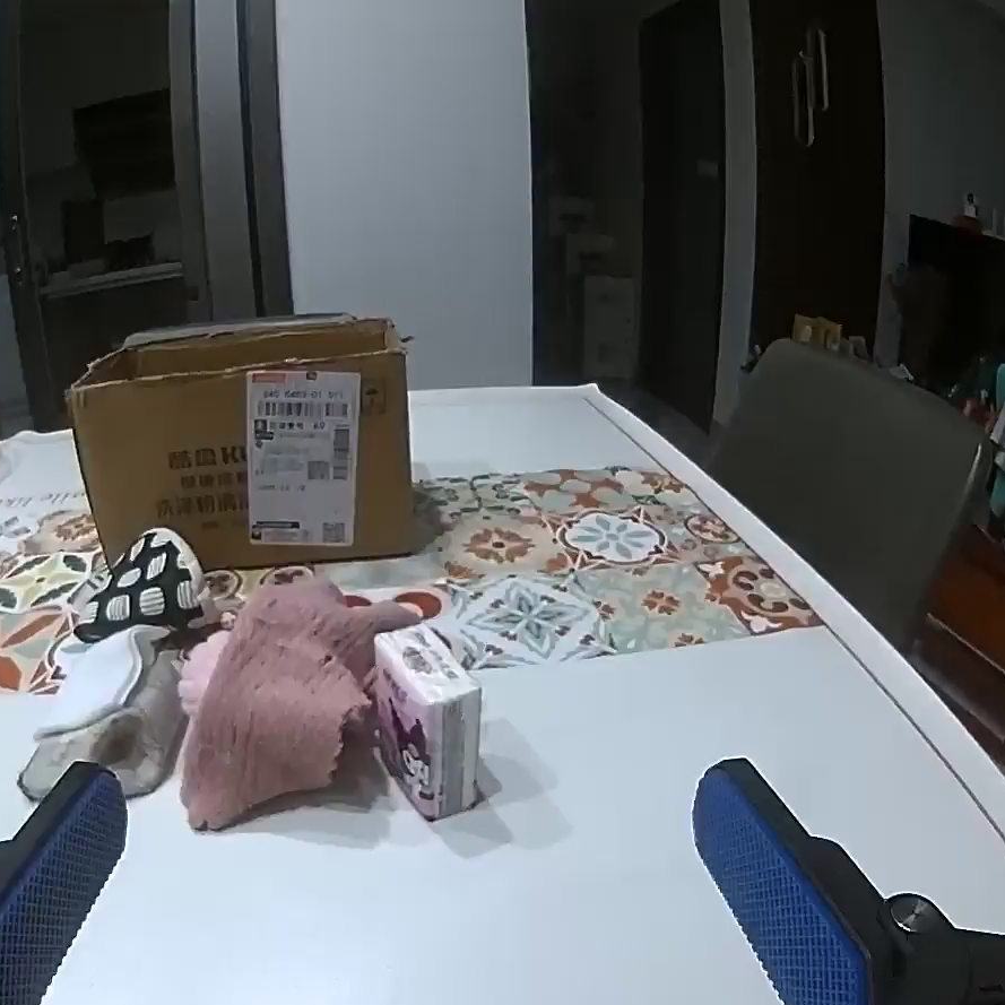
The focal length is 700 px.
Which would be more likely to stick out past the edges of a small coaster if placed on it, the cardboard box @ x=261, y=439 or the pink tissue pack?
=> The cardboard box.
With the pink tissue pack in the right hand and the cardboard box @ x=261, y=439 in the left, each pinched across its width, which hand has the smaller gap between its fingers, right arm or left arm?
=> Right arm.
If the pink knitted cloth @ x=286, y=689 were shoved to the left across the picture, would it head toward the middle or the edge?
=> The edge.
Starting from the centre of the picture, which direction leads away from the pink knitted cloth @ x=286, y=689, right or left?
=> Right.
